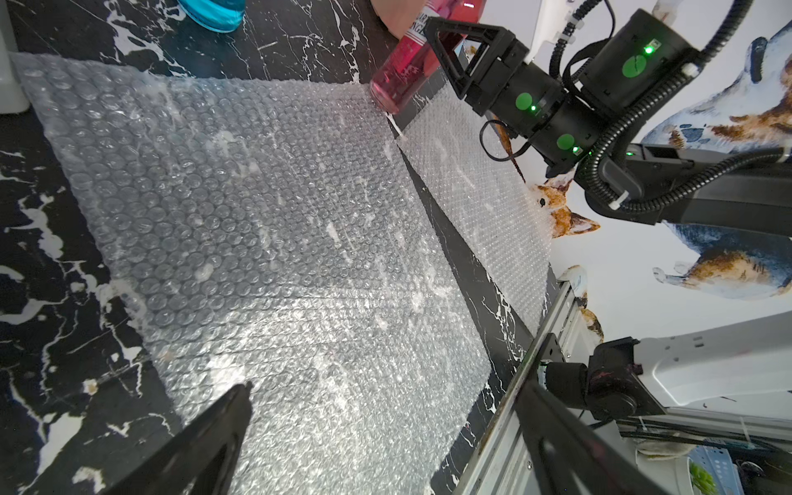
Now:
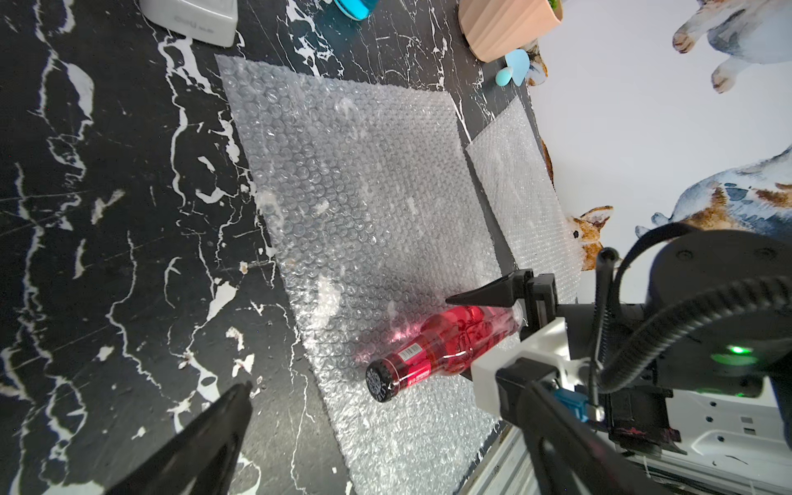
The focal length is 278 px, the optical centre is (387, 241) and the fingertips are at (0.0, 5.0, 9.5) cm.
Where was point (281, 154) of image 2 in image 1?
[134, 228]
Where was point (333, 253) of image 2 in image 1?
[228, 322]
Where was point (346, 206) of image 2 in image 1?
[239, 261]
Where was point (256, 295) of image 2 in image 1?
[115, 414]
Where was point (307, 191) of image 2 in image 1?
[177, 261]
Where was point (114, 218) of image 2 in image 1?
out of view
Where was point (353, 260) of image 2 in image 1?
[259, 321]
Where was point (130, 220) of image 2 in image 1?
out of view
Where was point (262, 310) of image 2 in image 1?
[128, 430]
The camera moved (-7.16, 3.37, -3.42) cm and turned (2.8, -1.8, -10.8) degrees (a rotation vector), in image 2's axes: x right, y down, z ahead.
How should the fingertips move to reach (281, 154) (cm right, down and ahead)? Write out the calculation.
Same point in image 1: (134, 228)
Lens distortion: small
Corrected for the turn = (134, 228) rotated by (-2.8, 1.8, 10.8) degrees = (156, 197)
Parallax in x = 156 − 281 = -125 px
Pixels from centre = 156 − 387 = -231 px
Depth = (focal length × move right − pixels from centre × move ahead) ÷ parallax = (278 × (-7.16) − (-231) × (-3.42)) ÷ (-125) = (-1990.48 − 790.02) ÷ (-125) = -2780.5 ÷ (-125) = 22.2 cm
Right of the camera ≈ -8.4 cm
Down from the camera ≈ -6.5 cm
From the fingertips = (right, down, depth) − fingertips = (-8.4, -6.5, 22.2) − (0.0, 5.0, 9.5) = (-8.4, -11.5, 12.7) cm
If I closed now, would that point be between the fingertips? no
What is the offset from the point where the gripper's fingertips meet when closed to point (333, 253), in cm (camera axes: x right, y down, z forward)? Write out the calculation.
Same point in image 1: (228, 322)
Lens distortion: small
Corrected for the turn = (228, 322) rotated by (-2.8, 1.8, 10.8) degrees = (224, 305)
Parallax in x = 224 − 333 = -109 px
Pixels from centre = 224 − 387 = -163 px
Depth = (focal length × move right − pixels from centre × move ahead) ÷ parallax = (278 × (-7.16) − (-163) × (-3.42)) ÷ (-109) = (-1990.48 − 557.46) ÷ (-109) = -2547.94 ÷ (-109) = 23.4 cm
Right of the camera = (x − centre x) × depth ÷ focal length = (333 − 387) × 23.4 ÷ 278 = -4.5 cm
Down from the camera = (y − centre y) × depth ÷ focal length = (253 − 241) × 23.4 ÷ 278 = 1.0 cm
From the fingertips = (right, down, depth) − fingertips = (-4.5, 1.0, 23.4) − (0.0, 5.0, 9.5) = (-4.5, -4.0, 13.9) cm
If I closed now, would that point be between the fingertips? no
